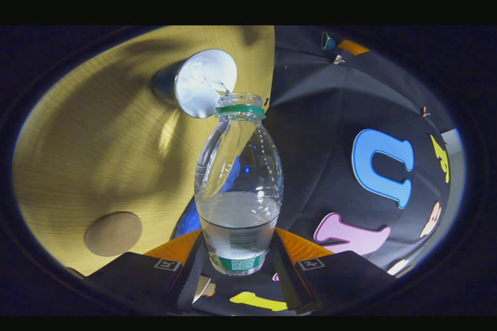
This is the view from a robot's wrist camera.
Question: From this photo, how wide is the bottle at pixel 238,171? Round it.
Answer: Close to 6 centimeters.

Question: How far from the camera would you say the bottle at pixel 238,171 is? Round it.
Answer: The bottle at pixel 238,171 sits about 9 centimeters away.

